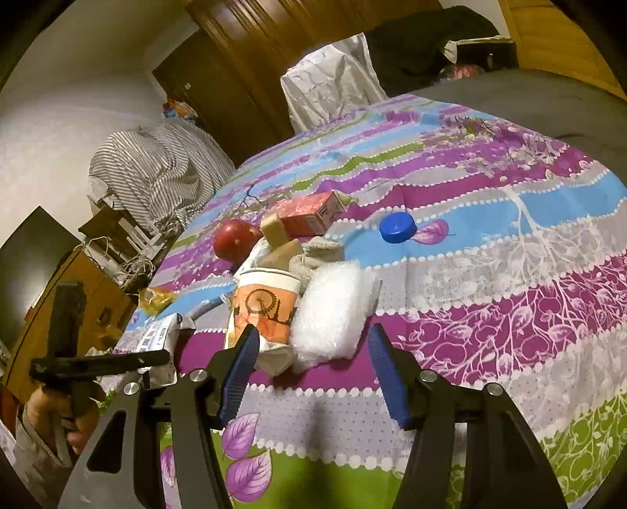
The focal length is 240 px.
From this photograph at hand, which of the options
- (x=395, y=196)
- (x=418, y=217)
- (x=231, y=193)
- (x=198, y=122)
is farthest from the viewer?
(x=198, y=122)

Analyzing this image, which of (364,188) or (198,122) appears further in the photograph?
(198,122)

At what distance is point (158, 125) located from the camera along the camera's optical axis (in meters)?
1.489

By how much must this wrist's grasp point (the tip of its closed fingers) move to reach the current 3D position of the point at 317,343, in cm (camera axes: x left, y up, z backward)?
(-0.1, -1.4, -3.2)

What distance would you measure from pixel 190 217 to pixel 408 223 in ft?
4.617

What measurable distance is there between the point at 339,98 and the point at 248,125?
1.429m

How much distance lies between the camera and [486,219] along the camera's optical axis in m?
0.200

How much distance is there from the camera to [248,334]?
0.105 meters

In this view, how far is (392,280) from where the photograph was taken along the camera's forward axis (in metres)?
0.202

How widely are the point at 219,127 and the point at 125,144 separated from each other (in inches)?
54.15

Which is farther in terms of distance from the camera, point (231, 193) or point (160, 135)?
point (160, 135)

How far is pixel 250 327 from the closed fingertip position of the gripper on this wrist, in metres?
0.038

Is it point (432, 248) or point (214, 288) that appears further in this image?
point (214, 288)

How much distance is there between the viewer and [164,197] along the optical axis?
4.086ft

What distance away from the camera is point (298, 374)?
0.180m

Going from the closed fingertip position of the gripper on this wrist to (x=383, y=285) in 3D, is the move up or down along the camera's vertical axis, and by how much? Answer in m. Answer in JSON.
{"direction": "up", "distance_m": 0.023}

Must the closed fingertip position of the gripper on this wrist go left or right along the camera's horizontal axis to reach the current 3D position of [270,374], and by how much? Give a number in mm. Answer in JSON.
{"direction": "left", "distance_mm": 34}

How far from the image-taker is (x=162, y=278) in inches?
20.56

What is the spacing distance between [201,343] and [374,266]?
22.3cm

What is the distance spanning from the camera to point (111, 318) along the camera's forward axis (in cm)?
78.7

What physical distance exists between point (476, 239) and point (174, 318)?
14.88 inches

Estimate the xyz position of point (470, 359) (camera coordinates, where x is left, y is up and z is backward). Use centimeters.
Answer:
(-10.2, -5.9, -12.6)

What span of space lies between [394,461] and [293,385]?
98mm

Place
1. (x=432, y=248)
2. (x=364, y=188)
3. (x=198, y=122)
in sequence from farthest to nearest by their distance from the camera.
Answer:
(x=198, y=122) > (x=364, y=188) > (x=432, y=248)

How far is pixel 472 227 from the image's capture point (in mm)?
203

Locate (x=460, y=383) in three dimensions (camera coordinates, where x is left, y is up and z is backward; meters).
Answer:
(-0.091, -0.071, -0.119)

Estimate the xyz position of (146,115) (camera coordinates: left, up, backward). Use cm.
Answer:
(171.7, 158.6, -164.8)
